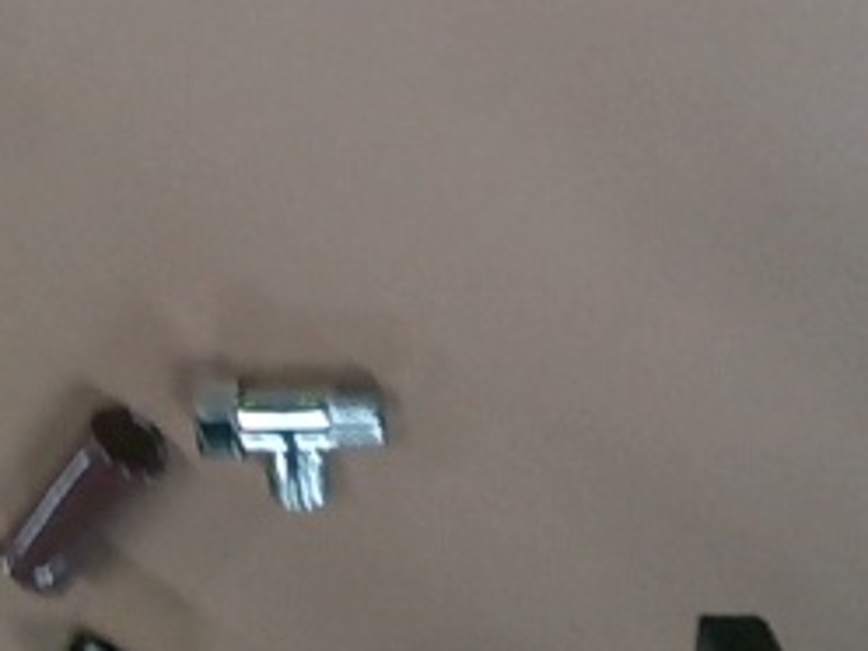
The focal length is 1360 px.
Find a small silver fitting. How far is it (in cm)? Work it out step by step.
Pixel: (285, 425)
Edges: (289, 509), (293, 386)
Apparent size = sqrt((293 - 289)**2 + (509 - 386)**2) = 123 px
Actual size ~ 4.0 cm
Depth = focal length * actual size / apparent size = 1360 * 4.0 / 123 = 44.2 cm
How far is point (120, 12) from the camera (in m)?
0.41
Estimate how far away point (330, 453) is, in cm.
44.2
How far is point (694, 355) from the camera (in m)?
0.42
